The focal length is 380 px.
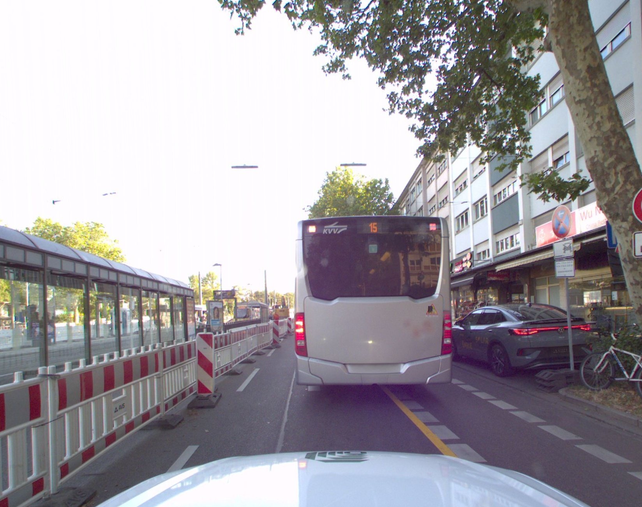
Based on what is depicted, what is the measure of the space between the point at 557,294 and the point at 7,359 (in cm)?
1900

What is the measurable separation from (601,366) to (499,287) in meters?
16.8

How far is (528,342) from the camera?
7358mm

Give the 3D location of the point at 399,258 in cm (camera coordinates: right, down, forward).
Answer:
(124, 10, 595)

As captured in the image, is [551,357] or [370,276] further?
[551,357]

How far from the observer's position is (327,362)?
569 cm

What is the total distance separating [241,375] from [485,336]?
232 inches

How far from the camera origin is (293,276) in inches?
236

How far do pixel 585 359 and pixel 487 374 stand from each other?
245cm

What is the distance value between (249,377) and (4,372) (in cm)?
627

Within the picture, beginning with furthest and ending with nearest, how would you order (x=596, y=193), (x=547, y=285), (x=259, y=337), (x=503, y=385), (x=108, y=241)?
(x=108, y=241), (x=547, y=285), (x=259, y=337), (x=503, y=385), (x=596, y=193)

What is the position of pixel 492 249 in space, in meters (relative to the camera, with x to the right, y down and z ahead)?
(10.11, -0.21, 22.10)

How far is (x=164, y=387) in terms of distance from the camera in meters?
5.12

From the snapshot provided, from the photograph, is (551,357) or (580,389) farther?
(551,357)

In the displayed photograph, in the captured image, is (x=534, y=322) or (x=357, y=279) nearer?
(x=357, y=279)

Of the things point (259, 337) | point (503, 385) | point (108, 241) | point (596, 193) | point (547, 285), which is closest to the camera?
point (596, 193)

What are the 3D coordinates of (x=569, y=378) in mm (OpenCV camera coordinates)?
(4474, 2209, 6390)

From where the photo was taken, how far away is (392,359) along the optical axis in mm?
5654

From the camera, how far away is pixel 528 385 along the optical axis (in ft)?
22.7

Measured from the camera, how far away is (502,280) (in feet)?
69.9

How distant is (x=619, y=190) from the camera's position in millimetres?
5222

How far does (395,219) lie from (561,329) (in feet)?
14.2

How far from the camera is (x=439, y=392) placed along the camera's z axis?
628 centimetres
